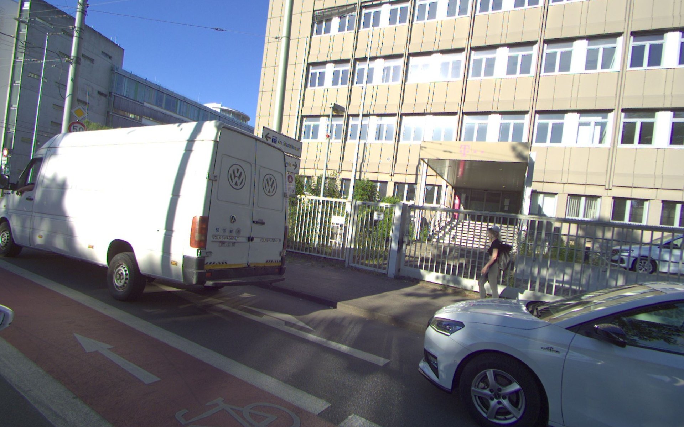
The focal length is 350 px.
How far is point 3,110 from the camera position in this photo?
49.8m

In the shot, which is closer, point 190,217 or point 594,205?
point 190,217

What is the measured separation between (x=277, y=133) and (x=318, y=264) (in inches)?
155

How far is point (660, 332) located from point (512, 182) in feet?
75.4

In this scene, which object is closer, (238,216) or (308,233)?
(238,216)

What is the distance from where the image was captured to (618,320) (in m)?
2.60

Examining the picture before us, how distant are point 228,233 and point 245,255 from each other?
501 mm

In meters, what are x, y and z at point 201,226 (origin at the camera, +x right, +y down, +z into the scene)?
(-1.80, 0.04, 4.45)

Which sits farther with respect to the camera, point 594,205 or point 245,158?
point 594,205

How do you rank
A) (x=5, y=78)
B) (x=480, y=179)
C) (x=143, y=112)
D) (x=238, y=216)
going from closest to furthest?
1. (x=238, y=216)
2. (x=480, y=179)
3. (x=5, y=78)
4. (x=143, y=112)

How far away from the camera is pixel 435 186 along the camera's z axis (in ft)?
87.6

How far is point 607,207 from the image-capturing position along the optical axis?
2173 cm

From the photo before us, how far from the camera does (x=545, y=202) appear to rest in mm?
23722

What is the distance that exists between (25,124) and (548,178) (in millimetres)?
63061

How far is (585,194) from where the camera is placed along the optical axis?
22.3 metres

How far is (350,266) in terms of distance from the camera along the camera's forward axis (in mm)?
10443

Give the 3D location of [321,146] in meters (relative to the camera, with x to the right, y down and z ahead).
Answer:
(-1.94, -6.55, 30.95)

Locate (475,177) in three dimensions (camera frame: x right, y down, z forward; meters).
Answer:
(7.68, -2.56, 20.42)

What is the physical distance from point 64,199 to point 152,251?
2.60m

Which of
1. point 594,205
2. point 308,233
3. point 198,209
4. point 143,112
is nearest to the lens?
point 198,209

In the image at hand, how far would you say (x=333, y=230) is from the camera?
509 inches

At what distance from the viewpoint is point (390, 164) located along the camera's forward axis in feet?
91.6

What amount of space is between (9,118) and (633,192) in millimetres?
69770
